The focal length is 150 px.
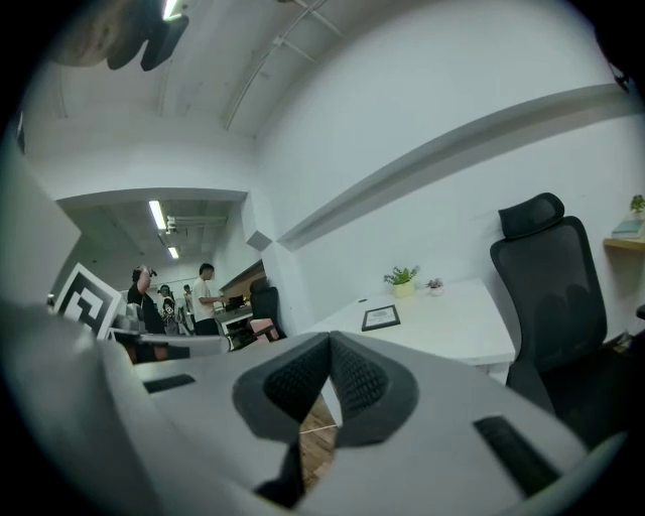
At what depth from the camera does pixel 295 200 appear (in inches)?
50.94

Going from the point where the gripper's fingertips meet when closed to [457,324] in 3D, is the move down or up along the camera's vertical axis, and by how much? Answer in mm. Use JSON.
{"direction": "down", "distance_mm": 157}

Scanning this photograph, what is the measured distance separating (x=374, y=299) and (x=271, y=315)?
1.18 meters

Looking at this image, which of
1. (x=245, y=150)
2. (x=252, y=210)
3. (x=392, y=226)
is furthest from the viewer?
(x=245, y=150)

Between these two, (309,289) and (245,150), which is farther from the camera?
(245,150)

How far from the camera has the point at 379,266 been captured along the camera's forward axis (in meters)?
1.01

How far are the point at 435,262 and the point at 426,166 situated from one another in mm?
563

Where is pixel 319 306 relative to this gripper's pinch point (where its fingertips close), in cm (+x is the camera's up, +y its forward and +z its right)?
(-46.1, 137.5, -5.7)

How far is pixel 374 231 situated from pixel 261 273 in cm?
206.0

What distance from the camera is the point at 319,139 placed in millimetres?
1028

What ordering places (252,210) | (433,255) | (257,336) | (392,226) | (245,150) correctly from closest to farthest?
(433,255)
(392,226)
(257,336)
(252,210)
(245,150)

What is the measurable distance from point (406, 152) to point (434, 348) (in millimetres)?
860

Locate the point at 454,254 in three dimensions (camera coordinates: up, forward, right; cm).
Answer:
(0.9, 68.8, 70.2)

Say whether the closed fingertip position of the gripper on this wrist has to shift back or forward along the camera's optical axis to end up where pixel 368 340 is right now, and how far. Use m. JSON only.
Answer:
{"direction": "back", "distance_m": 0.019}

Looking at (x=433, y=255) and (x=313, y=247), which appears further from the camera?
(x=313, y=247)

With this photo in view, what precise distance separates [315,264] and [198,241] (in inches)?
210.71

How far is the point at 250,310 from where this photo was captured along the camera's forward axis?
2096mm

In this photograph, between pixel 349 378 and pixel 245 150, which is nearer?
pixel 349 378

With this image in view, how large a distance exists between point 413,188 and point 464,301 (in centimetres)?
67.2

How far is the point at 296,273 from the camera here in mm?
1653

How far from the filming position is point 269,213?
1.63 m

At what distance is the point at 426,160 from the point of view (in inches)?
27.76

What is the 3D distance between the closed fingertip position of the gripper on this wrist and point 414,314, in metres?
0.60

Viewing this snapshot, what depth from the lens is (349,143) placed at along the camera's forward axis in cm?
86.3

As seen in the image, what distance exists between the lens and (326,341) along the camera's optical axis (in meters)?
0.10

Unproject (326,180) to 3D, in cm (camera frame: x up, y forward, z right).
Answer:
(54.8, 103.5, -0.2)

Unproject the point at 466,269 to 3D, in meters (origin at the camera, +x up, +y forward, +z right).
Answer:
(-0.074, 0.648, 0.758)
